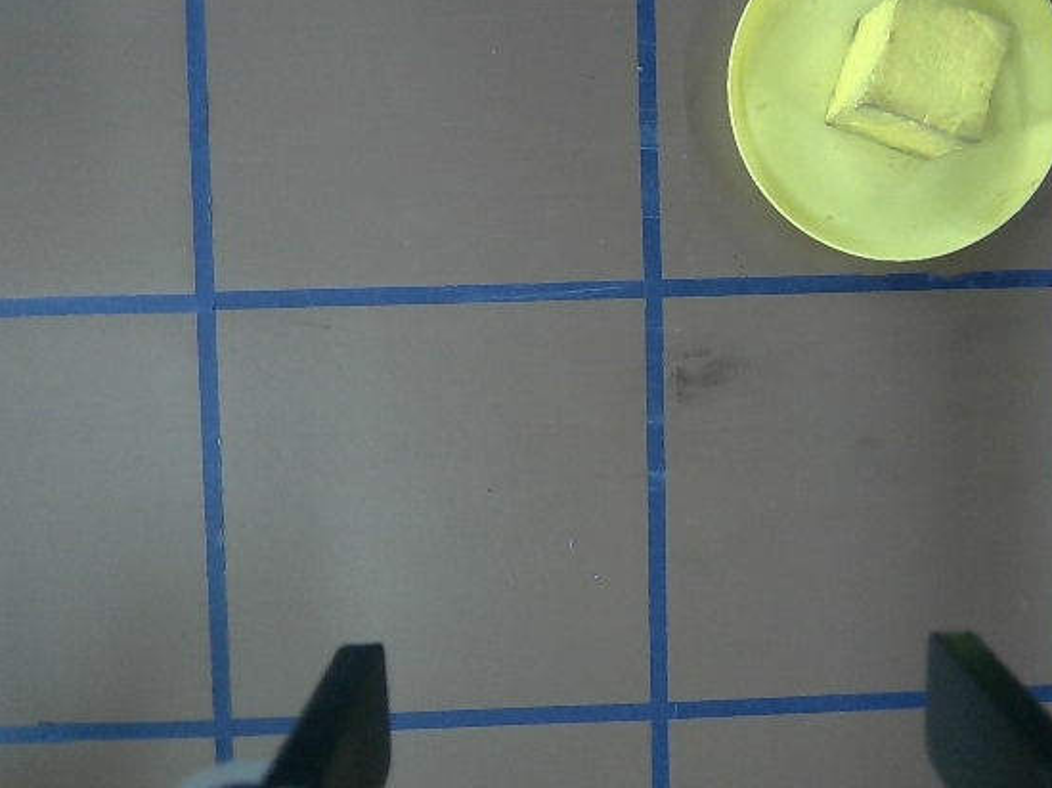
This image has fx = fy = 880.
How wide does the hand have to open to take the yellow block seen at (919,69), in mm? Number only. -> 77
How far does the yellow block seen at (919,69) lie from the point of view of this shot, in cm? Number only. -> 42.0
